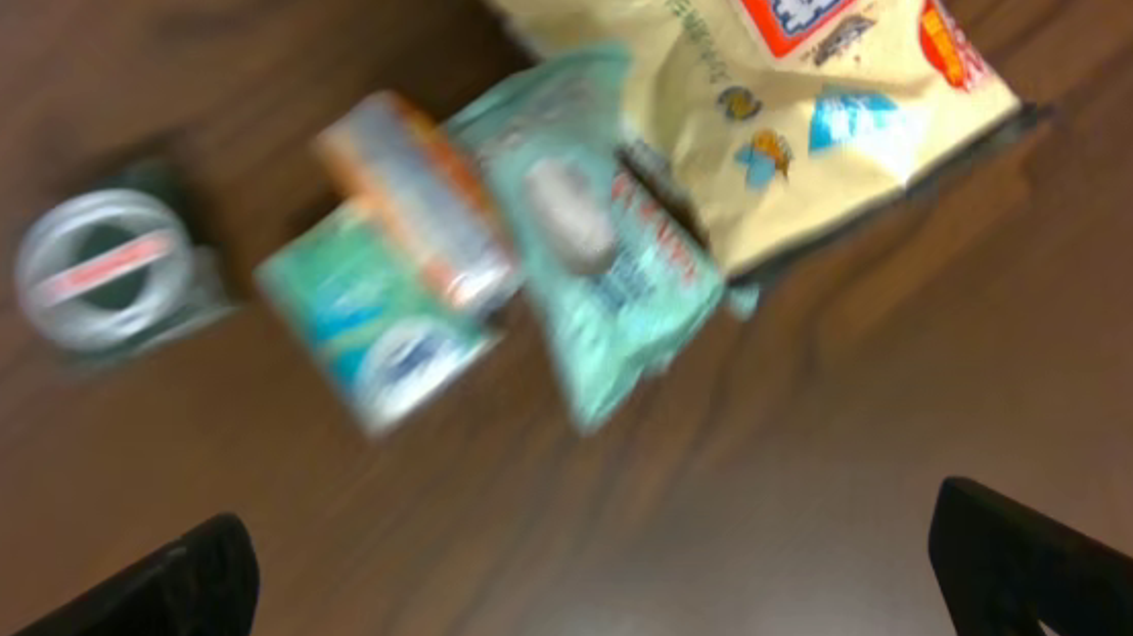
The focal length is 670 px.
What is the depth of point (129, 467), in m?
0.281
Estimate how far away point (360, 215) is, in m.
0.244
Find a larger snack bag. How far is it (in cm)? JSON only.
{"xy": [812, 86], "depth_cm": 21.9}
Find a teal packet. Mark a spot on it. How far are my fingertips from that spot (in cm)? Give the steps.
Where the fingertips would meet: pixel (571, 555), depth ≈ 9.5 cm
Teal packet: pixel (395, 346), depth ≈ 24.4 cm
Forward = object depth - fingertip depth = 24.4 - 9.5 = 14.9 cm
Right of the fingertips ≈ -6.5 cm
Down from the fingertips ≈ -2.2 cm
Distance = √(forward² + right² + down²) = √(14.9² + (-6.5)² + (-2.2)²) = 16.4 cm
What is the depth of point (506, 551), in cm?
26.9
